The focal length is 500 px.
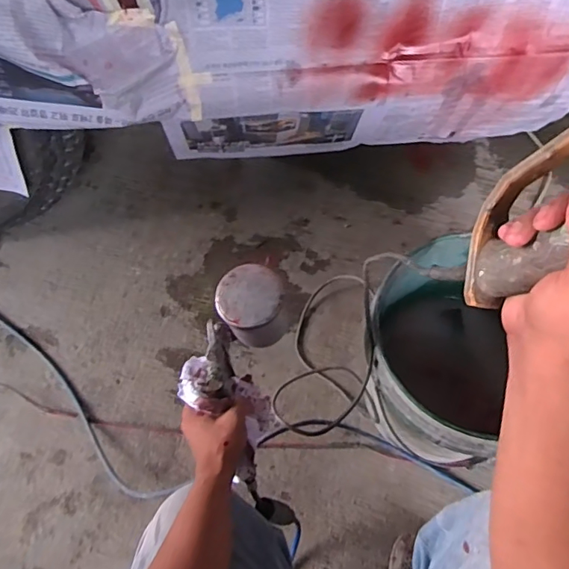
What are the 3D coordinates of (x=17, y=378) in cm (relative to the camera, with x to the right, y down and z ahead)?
(-53.2, 18.7, 99.6)

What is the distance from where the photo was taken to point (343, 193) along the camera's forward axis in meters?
1.180

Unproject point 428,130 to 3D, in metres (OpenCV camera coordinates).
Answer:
(0.303, -0.323, 1.046)

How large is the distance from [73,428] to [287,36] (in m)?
0.794

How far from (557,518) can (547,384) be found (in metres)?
0.092

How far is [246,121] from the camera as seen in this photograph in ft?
3.014

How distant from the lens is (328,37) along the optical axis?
2.618 feet

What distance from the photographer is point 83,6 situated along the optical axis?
27.14 inches

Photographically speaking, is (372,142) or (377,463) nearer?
(377,463)

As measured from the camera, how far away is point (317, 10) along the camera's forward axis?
2.500 feet

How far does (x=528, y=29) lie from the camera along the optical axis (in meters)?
0.826

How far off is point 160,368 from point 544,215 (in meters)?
0.817

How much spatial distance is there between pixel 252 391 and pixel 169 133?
20.95 inches

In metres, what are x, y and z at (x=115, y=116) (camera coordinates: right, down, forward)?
(-0.274, -0.273, 0.809)

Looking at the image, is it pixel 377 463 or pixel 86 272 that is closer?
pixel 377 463

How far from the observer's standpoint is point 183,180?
1.213 m

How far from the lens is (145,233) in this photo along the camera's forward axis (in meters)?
1.154

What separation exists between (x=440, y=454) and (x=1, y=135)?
0.866m

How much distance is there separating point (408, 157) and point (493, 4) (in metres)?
0.430

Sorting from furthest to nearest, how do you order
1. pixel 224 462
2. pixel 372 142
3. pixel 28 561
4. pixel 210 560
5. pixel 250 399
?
1. pixel 372 142
2. pixel 28 561
3. pixel 250 399
4. pixel 224 462
5. pixel 210 560

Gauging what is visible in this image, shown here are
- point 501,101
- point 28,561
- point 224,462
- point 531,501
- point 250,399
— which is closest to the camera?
point 531,501

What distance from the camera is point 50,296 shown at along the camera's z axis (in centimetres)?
108.4

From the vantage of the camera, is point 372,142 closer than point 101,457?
No
